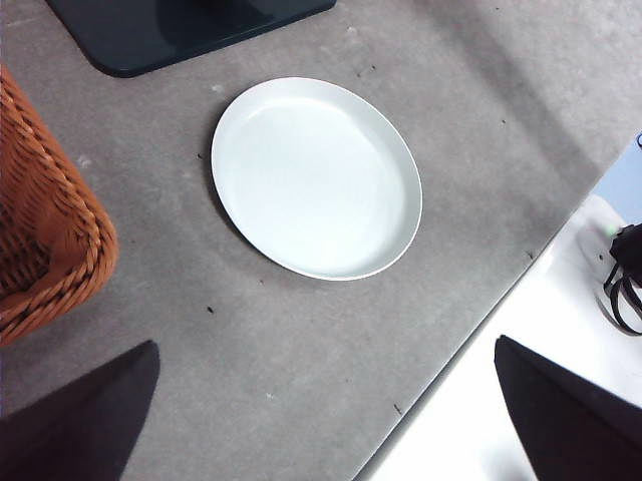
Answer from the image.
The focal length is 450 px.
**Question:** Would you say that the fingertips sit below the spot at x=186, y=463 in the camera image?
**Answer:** no

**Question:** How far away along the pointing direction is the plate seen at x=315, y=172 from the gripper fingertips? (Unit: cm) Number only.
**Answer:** 28.3

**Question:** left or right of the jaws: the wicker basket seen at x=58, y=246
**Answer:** left

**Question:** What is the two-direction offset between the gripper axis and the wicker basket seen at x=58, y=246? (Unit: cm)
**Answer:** 15.8 left / 2.5 down

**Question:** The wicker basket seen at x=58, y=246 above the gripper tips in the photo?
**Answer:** yes

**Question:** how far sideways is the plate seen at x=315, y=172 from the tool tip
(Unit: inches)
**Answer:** 0.5 left

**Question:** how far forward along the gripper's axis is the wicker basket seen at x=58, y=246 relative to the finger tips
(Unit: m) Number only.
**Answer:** 0.144

